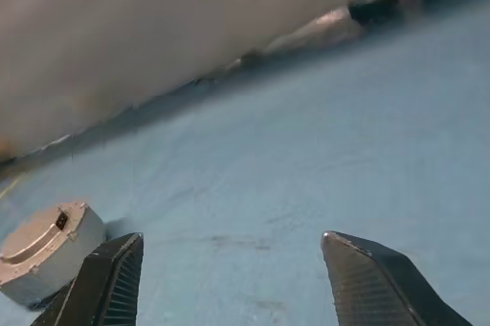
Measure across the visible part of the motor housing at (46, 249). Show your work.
Physical size ≈ 9.1 cm
Edge pixels: (4, 293), (89, 207)
Size in pixels = √((89 − 4)² + (293 − 207)²) = 121 px
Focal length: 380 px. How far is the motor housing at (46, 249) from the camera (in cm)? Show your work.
Depth = focal length × physical size / size in pixels = 380 × 9.1 / 121 = 28.6 cm
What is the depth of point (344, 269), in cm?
9.4
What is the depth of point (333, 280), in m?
0.101
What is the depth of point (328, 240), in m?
0.103
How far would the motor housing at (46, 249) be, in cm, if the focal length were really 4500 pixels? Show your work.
Depth = focal length × physical size / size in pixels = 4500 × 9.1 / 121 = 338.4 cm
